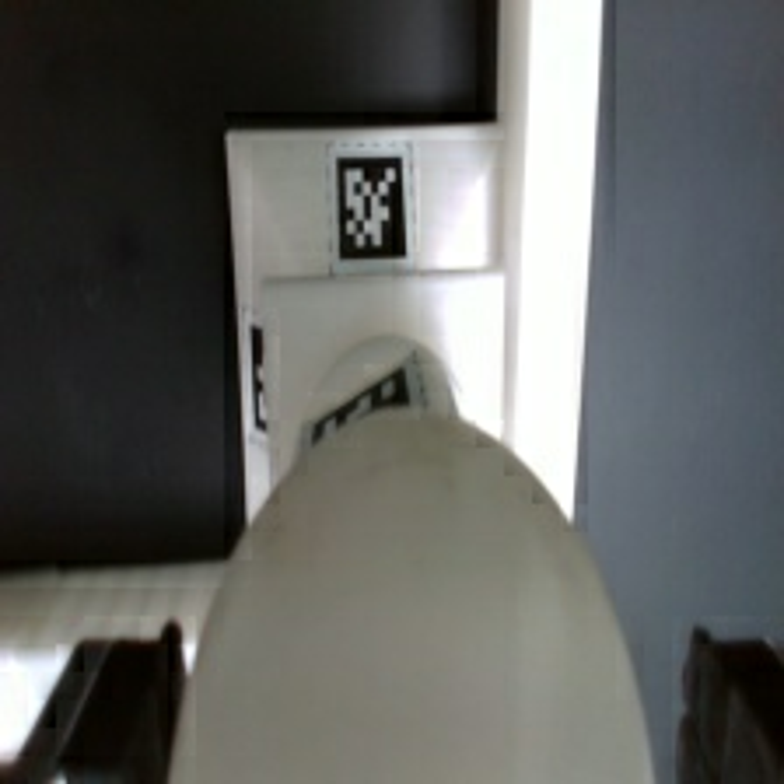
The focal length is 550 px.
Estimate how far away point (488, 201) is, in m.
0.18
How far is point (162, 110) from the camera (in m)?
0.17
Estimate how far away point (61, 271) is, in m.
0.18
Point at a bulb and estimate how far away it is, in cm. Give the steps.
Pixel: (421, 579)
Edge pixels: (218, 589), (603, 589)
Span in pixels = 603 − 218 = 385 px
Physical span ≈ 4.8 cm
Depth = focal length × physical span / span in pixels = 550 × 4.8 / 385 = 6.9 cm
